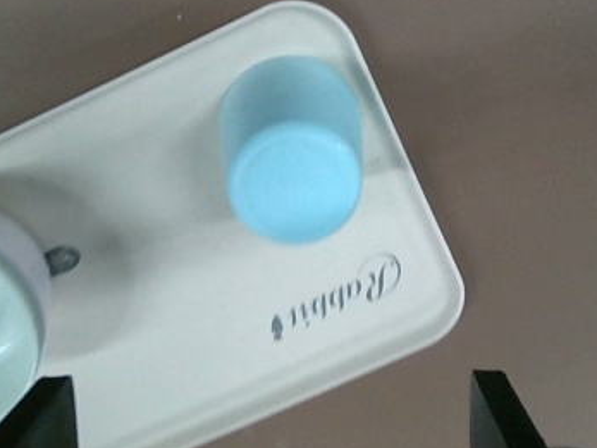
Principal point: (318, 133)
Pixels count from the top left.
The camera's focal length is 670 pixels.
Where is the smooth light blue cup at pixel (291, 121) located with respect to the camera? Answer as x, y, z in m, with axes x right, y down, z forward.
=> (-0.011, -0.005, 0.271)
